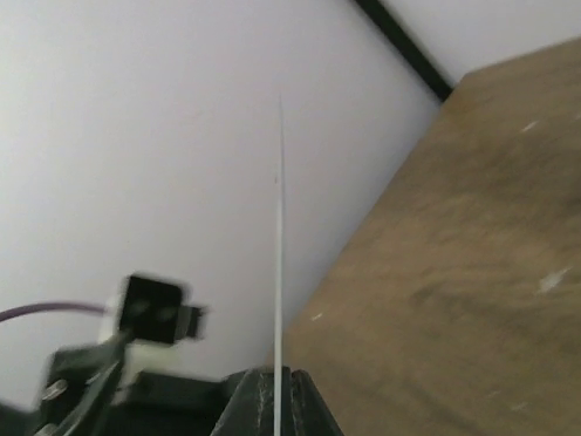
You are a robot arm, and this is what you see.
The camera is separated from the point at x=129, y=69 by 64.5 cm.
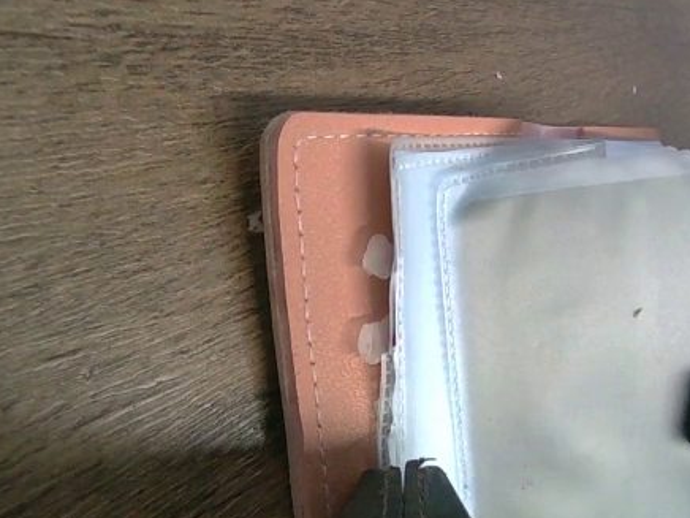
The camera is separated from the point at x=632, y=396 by 10.9 cm.
